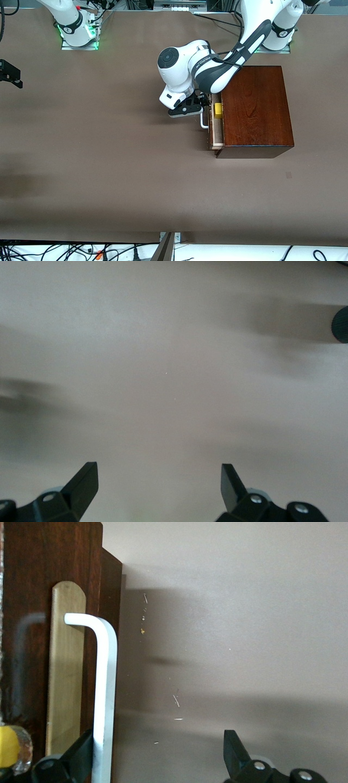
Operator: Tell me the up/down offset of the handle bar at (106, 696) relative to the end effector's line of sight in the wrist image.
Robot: up: 3.8 centimetres
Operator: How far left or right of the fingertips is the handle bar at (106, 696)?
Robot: left: 3.3 centimetres
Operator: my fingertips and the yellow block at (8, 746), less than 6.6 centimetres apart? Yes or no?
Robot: no
